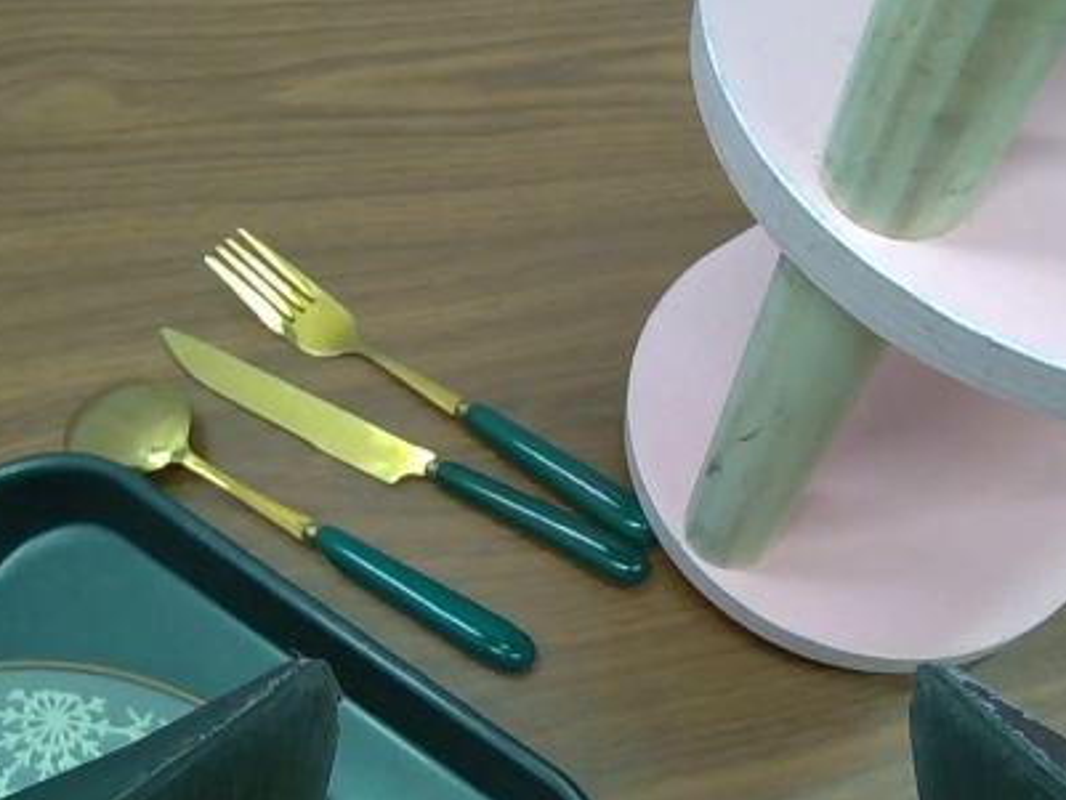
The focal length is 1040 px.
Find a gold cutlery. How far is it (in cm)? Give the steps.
Position in the image: (275, 291)
Edge pixels: (215, 251), (647, 543)
Apparent size = √((647 - 215)² + (543 - 251)²) = 521 px
Real size ≈ 19.8 cm
Distance = focal length × real size / apparent size = 1040 × 19.8 / 521 = 39.5 cm
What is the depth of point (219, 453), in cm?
35.8
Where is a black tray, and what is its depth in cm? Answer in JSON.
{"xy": [57, 559], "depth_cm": 33.3}
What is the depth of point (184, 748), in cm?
10.4
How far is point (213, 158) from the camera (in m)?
0.413
